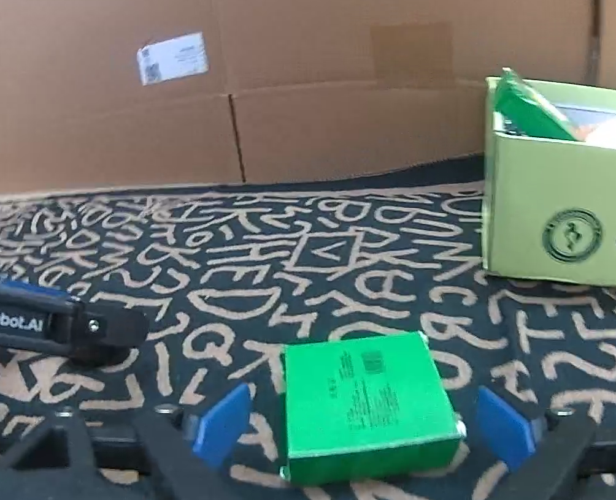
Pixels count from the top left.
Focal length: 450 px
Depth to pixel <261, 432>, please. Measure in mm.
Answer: 174
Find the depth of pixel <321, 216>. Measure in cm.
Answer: 35.3
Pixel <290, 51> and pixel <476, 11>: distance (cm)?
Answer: 16.6
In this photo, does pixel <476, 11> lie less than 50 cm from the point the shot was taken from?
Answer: yes
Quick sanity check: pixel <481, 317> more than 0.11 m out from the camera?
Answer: yes
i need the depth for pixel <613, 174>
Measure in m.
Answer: 0.187
